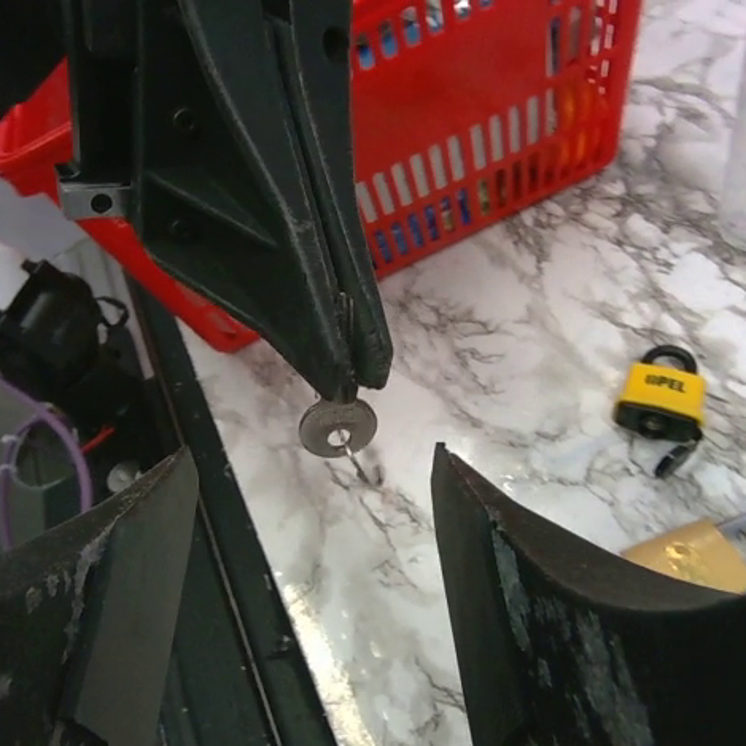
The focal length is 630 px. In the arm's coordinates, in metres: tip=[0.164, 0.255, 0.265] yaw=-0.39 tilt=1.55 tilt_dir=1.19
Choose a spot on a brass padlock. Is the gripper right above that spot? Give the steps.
Brass padlock: at (695, 552)
Spot straight below the gripper: (472, 696)
Error right in the image ~ 0.128 m
Error up in the image ~ 0.056 m
Image right, in the arm's axes = (cos(yaw), sin(yaw)) = (cos(-0.39), sin(-0.39)) = (0.925, -0.380)
Image up, in the arm's axes = (-sin(yaw), cos(yaw)) = (0.380, 0.925)
Move = error right * image right + error up * image up = 0.128 * (0.925, -0.380) + 0.056 * (0.380, 0.925) = (0.140, 0.003) m
Goal = tip + move = (0.164, 0.255) + (0.140, 0.003) = (0.304, 0.258) m
Distance to move = sqrt(0.140**2 + 0.003**2) = 0.140 m
Lined up (within 0.02 m)? 0.140 >= 0.02, so no
